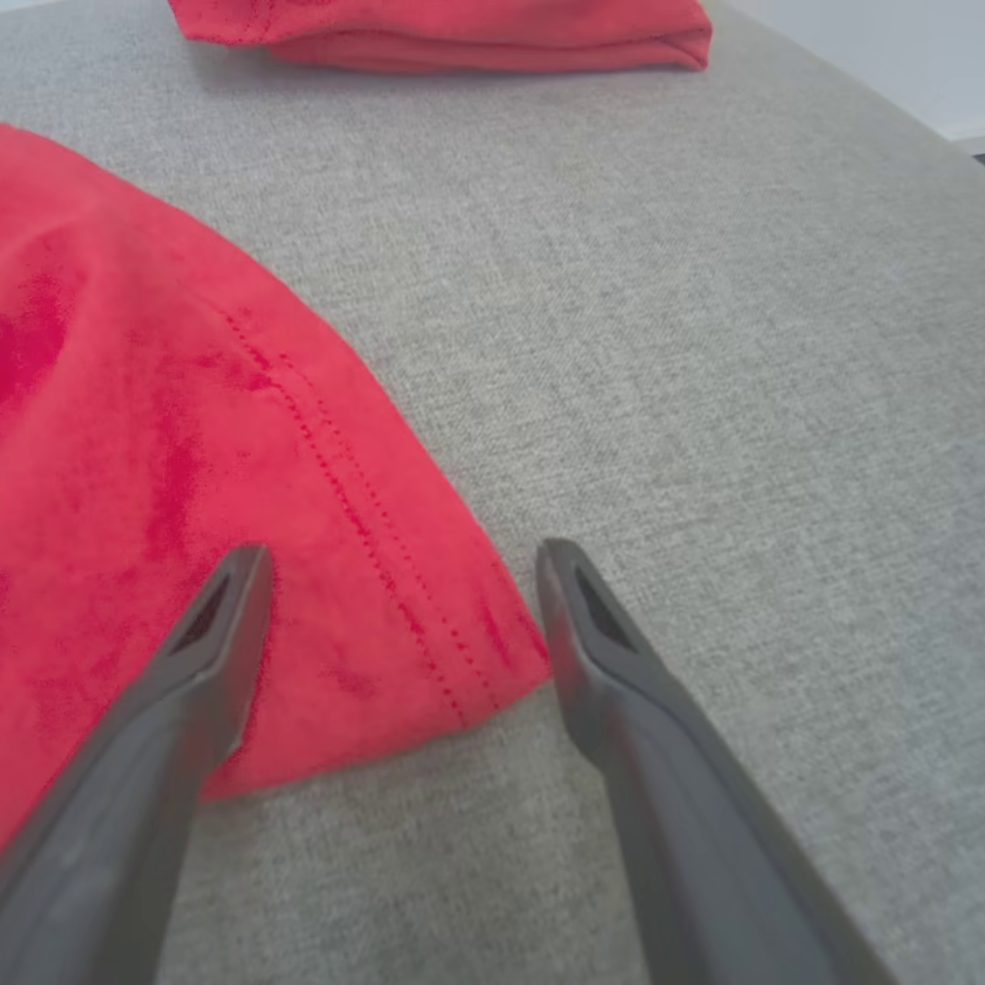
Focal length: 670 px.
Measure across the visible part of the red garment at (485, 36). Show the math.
Actual size ≈ 16.3 cm
Edges: (186, 36), (710, 36)
Size in pixels = 710 − 186 = 524 px
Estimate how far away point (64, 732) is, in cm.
10.6
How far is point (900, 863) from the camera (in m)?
0.096
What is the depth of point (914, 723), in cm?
10.5
